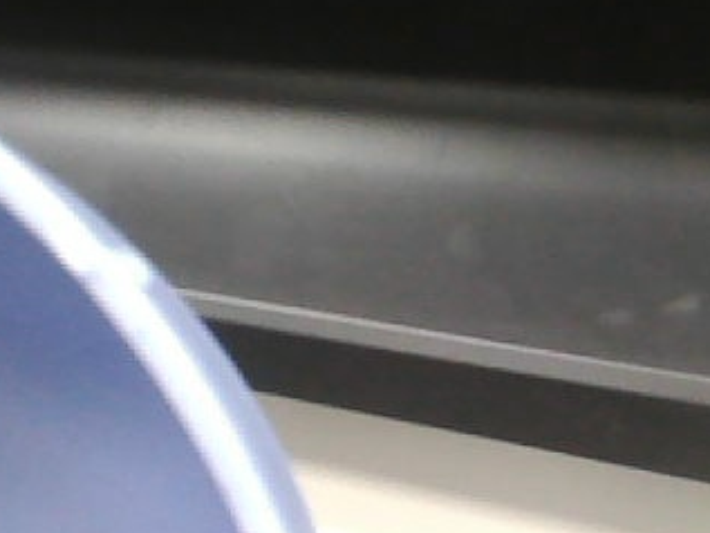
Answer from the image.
I'd like the distance from the camera to pixel (260, 493). A rough figure will do.
=> roughly 9 cm
I'd like the distance from the camera to pixel (88, 334). A rough figure will do.
=> roughly 13 cm
I'd like the distance from the camera to pixel (576, 529). A rough figure will do.
=> roughly 34 cm
I'd like the distance from the camera to pixel (493, 256). A rough figure will do.
=> roughly 31 cm
